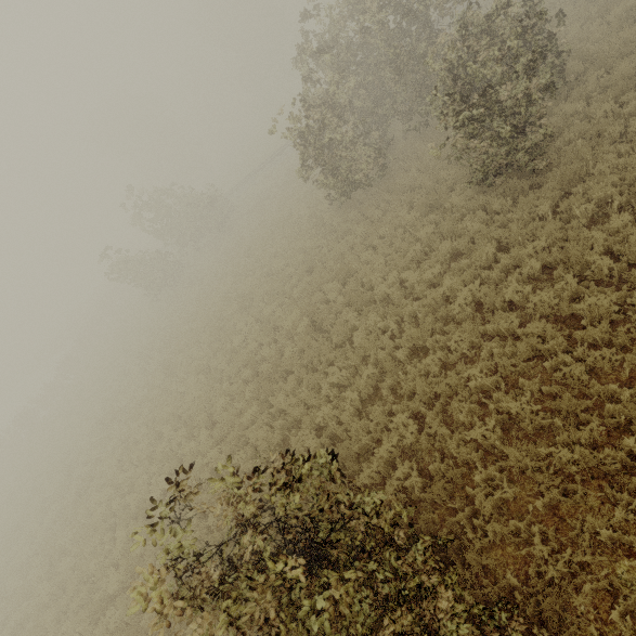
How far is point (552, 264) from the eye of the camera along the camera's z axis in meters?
8.40

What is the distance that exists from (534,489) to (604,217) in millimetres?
6816

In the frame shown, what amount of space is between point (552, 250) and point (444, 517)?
256 inches

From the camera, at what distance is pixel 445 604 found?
330 centimetres

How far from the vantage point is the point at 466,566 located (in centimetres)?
548

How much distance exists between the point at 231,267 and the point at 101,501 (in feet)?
45.1

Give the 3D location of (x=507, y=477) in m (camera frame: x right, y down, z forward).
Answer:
(3.43, 2.89, 6.33)

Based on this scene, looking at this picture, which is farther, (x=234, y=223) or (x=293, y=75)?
(x=293, y=75)

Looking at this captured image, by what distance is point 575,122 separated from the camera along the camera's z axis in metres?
10.8

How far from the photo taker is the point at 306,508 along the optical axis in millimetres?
7963

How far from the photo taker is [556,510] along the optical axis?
564 cm

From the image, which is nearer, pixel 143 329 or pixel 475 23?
pixel 475 23

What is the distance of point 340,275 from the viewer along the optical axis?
1377cm

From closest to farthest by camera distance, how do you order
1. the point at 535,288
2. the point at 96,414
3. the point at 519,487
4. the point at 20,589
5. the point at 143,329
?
the point at 519,487, the point at 535,288, the point at 20,589, the point at 96,414, the point at 143,329

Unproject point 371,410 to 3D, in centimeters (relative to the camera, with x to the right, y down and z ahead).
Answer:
(133, 232, 874)

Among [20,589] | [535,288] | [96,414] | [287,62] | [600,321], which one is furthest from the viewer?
[287,62]

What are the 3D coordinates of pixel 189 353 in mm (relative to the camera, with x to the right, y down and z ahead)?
(-6851, 1901, 18264)

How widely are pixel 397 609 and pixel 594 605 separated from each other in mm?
3156

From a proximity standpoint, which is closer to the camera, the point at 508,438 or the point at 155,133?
the point at 508,438

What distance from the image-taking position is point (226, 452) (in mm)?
11255

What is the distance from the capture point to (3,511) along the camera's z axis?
2039 cm

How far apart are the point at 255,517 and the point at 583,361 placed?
6.62 metres

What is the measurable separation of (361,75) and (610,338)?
49.2ft
